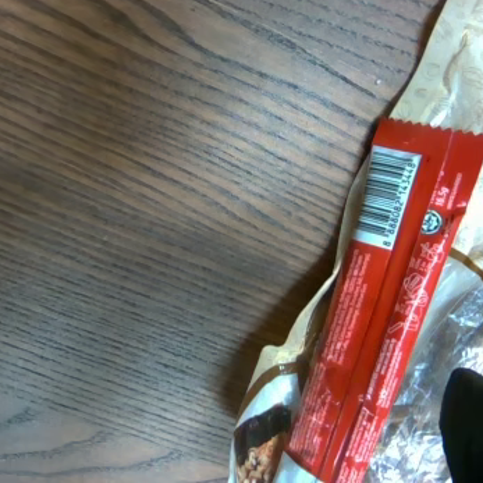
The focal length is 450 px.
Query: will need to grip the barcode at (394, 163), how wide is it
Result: 13 mm
